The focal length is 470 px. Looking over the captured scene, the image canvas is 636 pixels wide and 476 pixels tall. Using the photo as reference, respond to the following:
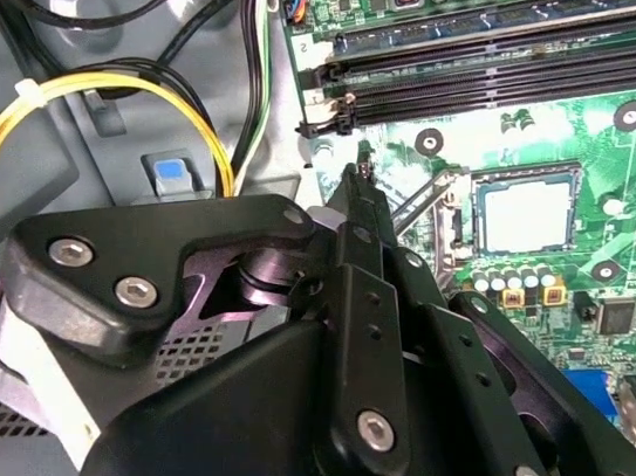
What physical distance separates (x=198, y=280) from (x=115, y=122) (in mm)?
145

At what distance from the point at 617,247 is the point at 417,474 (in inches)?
7.23

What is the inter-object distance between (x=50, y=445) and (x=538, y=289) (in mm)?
204

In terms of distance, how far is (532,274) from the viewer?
8.32 inches

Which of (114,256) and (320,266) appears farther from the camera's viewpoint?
(320,266)

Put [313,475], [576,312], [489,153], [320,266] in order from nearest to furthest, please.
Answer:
[313,475], [320,266], [489,153], [576,312]

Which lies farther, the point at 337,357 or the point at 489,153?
the point at 489,153

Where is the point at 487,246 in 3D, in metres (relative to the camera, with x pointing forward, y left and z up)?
(0.207, -0.076, -0.004)

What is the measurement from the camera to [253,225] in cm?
10.5

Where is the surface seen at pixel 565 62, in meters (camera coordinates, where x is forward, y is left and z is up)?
(0.161, -0.087, 0.062)

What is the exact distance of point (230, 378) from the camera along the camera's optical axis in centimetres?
7.1

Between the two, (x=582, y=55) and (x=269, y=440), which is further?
(x=582, y=55)

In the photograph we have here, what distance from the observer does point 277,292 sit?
116mm

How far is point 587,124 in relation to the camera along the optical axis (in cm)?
17.7

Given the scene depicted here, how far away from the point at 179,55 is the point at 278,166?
0.204ft

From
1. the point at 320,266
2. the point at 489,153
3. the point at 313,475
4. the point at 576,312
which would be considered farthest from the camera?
the point at 576,312

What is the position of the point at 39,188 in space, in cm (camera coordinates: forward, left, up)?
(19.3, 11.6, 2.1)

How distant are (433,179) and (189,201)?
0.125 m

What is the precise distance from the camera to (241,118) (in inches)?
8.05

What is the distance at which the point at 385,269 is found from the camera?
12.7cm

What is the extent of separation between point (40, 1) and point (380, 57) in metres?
0.141

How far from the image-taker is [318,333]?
8.8 centimetres

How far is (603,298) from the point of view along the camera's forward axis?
0.727 feet
